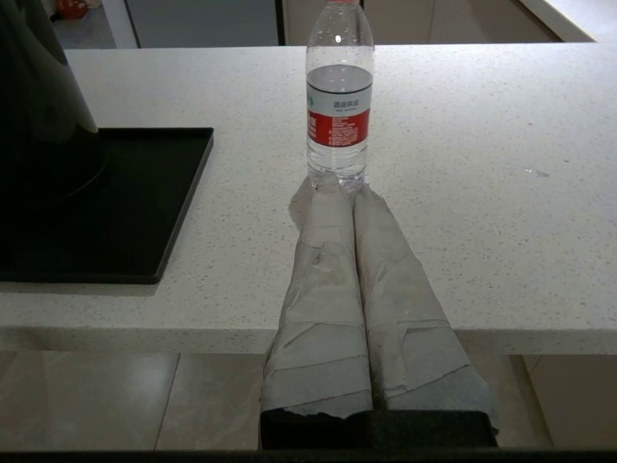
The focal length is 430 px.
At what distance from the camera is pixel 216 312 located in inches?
14.21

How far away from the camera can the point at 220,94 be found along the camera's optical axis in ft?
2.10

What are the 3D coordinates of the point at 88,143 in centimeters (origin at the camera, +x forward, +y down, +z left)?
(46.1, -9.5, 23.6)

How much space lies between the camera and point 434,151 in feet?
1.70

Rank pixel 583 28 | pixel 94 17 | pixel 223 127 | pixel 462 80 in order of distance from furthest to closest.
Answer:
pixel 94 17 → pixel 583 28 → pixel 462 80 → pixel 223 127

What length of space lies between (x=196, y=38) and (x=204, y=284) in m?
1.69

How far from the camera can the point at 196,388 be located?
1.16m

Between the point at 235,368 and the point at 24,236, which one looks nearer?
the point at 24,236

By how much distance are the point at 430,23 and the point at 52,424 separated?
6.430 feet

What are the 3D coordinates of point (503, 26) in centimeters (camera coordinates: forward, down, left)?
(121.9, -59.5, -56.8)

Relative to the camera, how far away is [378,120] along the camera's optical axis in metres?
0.57

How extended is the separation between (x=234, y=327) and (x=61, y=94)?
11.19 inches

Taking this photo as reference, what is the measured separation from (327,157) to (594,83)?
483 millimetres

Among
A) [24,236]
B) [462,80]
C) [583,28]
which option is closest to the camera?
[24,236]

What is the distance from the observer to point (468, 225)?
42.5 cm

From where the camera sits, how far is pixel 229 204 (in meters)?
0.46

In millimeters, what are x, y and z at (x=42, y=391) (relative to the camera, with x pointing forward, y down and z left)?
(1174, 438, 728)

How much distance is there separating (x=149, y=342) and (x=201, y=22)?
170.2 centimetres

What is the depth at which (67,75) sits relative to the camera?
0.42m

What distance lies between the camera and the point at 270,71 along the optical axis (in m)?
0.70

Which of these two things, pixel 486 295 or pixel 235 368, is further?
pixel 235 368

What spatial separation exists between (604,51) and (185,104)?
70.1 centimetres

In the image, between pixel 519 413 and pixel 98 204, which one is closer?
pixel 98 204
